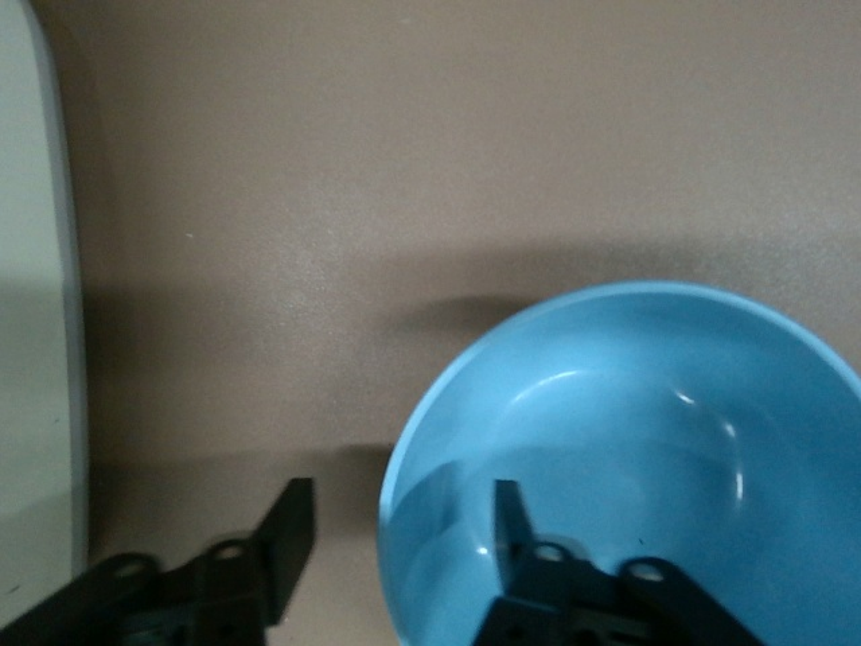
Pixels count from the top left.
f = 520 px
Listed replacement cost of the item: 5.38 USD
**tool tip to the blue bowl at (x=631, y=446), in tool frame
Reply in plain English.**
It needs 2.9 in right, 0.9 in up and 0.3 in forward.

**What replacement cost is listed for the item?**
5.38 USD

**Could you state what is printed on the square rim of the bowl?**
The bowl's rim is round, with no visible print.

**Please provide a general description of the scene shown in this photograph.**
The photograph shows a round, glossy bowl resting on a plain, smooth surface, with part of a pale object with a rounded edge visible at the left. Two dark gripper fingers extend into view from the bottom, one of them in front of the bowl. Soft shadows fall across the surface.

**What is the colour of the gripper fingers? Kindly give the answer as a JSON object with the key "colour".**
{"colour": "black"}

